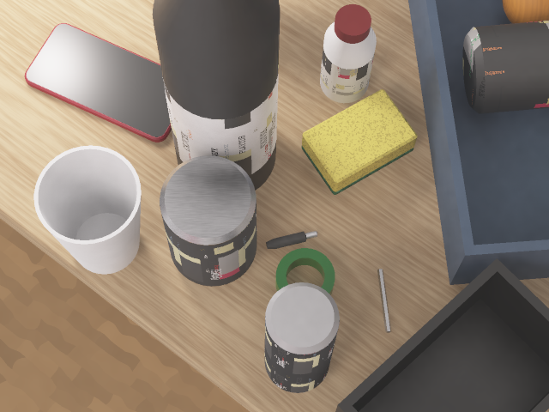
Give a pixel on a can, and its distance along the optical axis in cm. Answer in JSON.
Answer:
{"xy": [210, 220], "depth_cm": 82.9}

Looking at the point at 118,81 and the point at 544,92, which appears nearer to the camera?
the point at 544,92

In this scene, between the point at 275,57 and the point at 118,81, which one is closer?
the point at 275,57

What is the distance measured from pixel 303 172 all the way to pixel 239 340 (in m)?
0.161

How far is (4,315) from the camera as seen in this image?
168.6 cm

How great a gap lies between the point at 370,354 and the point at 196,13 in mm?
338

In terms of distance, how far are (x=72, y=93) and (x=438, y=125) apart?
0.326 m

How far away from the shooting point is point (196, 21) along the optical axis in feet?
2.357

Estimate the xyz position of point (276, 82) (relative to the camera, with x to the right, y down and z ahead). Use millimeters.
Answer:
(2, -93, 826)

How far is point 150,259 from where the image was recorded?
0.933 meters

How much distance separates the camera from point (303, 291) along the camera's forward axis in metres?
0.784

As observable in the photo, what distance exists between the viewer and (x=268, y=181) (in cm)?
96.1

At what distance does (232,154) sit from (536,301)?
262 mm

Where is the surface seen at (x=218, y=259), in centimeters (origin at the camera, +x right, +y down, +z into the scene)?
(-4.4, 4.2, 85.9)

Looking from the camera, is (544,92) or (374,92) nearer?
(544,92)

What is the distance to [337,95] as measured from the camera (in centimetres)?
98.0

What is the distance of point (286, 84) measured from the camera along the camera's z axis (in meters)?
0.997

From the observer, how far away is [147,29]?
101.7cm
